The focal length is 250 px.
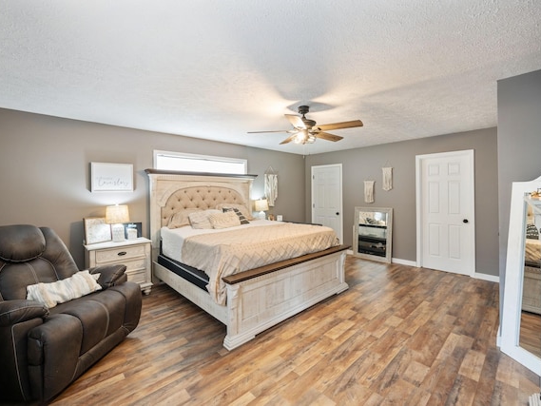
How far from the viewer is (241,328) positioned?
243 centimetres

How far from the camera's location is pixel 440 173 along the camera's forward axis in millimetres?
4628

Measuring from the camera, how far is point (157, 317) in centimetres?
288

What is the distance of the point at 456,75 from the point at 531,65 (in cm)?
50

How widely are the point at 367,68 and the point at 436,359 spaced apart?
2.54 meters

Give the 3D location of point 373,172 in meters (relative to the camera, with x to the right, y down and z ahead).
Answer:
(2.19, -0.65, 5.42)

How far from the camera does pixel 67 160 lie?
10.6 ft

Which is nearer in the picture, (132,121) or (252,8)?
(252,8)

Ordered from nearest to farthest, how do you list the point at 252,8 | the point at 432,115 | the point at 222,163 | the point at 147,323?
the point at 252,8 → the point at 147,323 → the point at 432,115 → the point at 222,163

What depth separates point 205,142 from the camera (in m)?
4.61

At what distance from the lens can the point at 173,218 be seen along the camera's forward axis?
12.9 feet

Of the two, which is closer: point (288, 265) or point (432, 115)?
point (288, 265)

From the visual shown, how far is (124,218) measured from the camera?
338 cm

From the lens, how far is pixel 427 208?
4807 mm

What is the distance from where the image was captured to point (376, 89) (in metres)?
2.54

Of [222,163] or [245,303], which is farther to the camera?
[222,163]

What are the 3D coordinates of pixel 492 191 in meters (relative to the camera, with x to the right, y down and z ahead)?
(3.54, -0.18, 4.11)

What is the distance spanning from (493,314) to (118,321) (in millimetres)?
4028

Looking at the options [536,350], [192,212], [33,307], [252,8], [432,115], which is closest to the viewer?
[252,8]

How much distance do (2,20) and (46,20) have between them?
0.26 m

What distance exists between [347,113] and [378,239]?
122 inches

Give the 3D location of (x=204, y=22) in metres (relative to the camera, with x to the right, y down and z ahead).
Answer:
(-0.40, -1.09, 1.50)

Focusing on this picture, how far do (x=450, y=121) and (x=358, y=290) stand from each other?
2779mm
